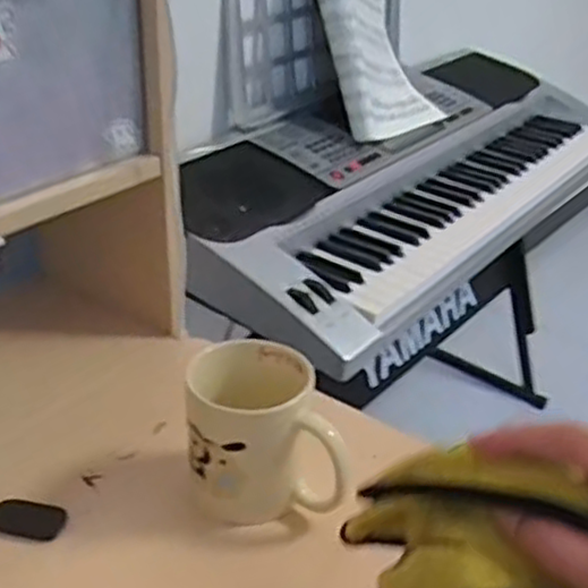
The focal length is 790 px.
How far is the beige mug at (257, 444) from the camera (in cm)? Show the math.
Edges: (261, 339), (261, 524)
Real size ≈ 12.2 cm
Size in the image = 524 - 339 = 185 px
Depth = focal length * real size / size in the image = 790 * 12.2 / 185 = 52.1 cm
